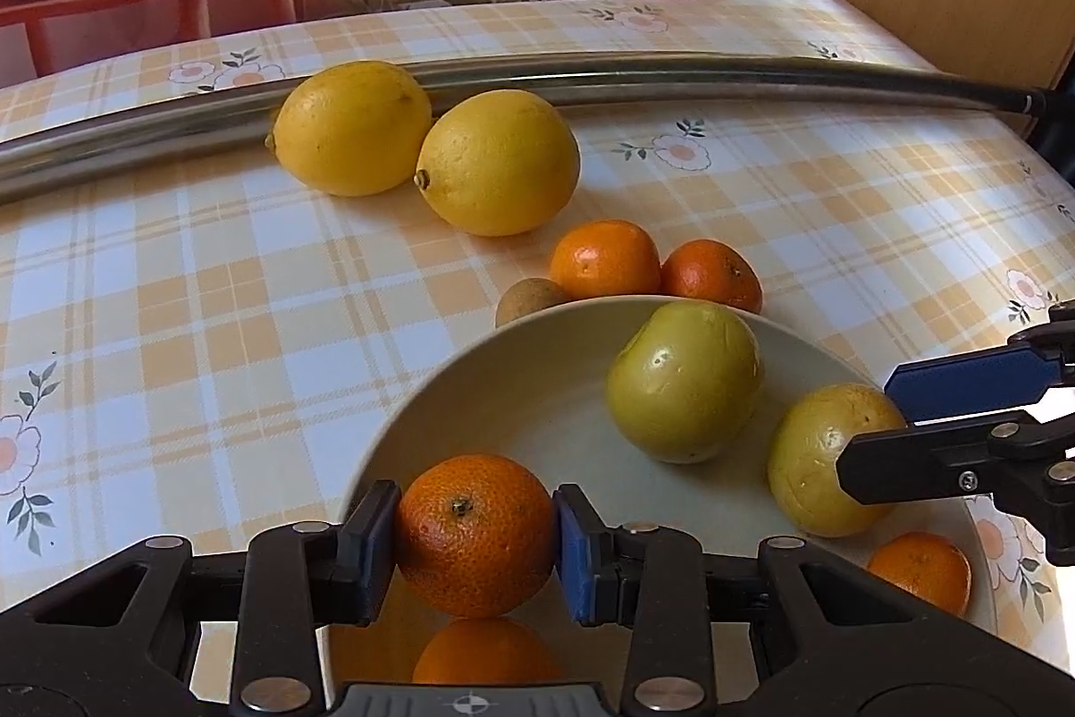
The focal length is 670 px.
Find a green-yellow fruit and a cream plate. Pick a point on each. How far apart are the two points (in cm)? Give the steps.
Green-yellow fruit: pixel (686, 392), depth ≈ 17.3 cm
Cream plate: pixel (539, 397), depth ≈ 20.2 cm
Difference in the image plane ≈ 3.7 cm
Depth difference = 20.2 - 17.3 = 2.9 cm
Distance = √(difference in the image plane² + depth difference²) = √(3.7² + 2.9²) = 4.7 cm
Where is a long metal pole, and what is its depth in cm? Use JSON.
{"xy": [664, 80], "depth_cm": 32.4}
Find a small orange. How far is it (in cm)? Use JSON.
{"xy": [919, 571], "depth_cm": 15.2}
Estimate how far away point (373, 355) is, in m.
0.22
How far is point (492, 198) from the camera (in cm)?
23.0
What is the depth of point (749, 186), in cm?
30.6
